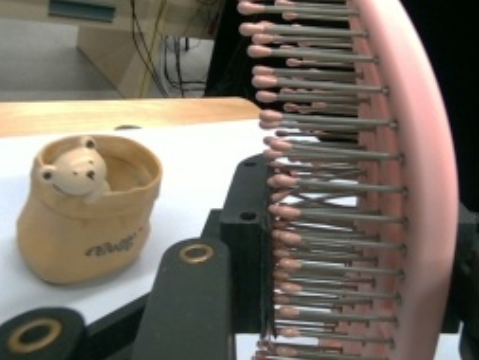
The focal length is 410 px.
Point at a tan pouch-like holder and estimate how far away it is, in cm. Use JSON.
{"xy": [82, 235], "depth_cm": 25.2}
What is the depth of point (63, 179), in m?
0.223
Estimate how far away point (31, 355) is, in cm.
5.3
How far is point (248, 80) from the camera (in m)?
1.551
